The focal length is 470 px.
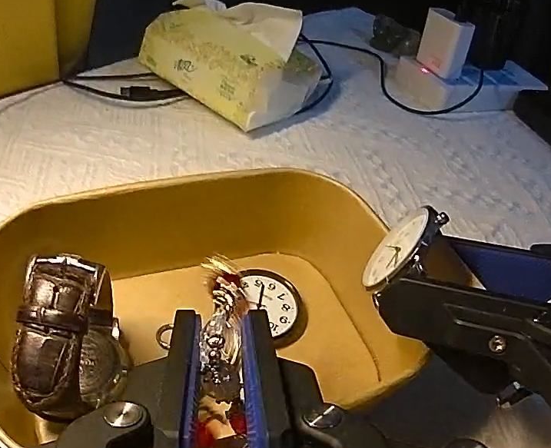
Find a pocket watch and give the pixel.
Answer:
(273, 300)

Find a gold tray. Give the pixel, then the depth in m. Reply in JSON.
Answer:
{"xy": [180, 197], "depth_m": 0.204}

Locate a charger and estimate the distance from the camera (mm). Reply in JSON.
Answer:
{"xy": [445, 58], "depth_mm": 404}

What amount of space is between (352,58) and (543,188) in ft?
0.794

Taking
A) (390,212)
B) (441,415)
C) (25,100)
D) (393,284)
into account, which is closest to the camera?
(393,284)

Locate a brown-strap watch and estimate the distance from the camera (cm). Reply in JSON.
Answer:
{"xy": [61, 335], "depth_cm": 12.3}

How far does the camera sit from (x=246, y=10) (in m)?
0.329

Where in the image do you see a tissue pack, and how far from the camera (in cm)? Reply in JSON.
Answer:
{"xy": [226, 66], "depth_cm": 30.9}

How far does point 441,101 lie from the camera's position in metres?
0.407

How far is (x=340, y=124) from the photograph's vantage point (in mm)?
371

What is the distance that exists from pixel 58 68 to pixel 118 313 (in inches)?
10.20

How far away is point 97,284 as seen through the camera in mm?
137

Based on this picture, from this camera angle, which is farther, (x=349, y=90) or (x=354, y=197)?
(x=349, y=90)

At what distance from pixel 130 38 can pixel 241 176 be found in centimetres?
28.6

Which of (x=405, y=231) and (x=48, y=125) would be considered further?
(x=48, y=125)

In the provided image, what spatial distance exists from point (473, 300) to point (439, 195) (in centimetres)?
20.9

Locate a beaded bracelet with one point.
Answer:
(222, 312)

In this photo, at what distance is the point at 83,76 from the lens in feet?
1.207

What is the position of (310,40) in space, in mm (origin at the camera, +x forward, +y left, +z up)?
(498, -43, 203)

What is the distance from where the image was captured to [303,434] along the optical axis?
0.080 metres

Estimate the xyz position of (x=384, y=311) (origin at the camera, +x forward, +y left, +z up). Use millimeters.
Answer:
(143, -34, -27)

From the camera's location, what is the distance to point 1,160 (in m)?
0.275

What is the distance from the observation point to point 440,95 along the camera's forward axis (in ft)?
1.331
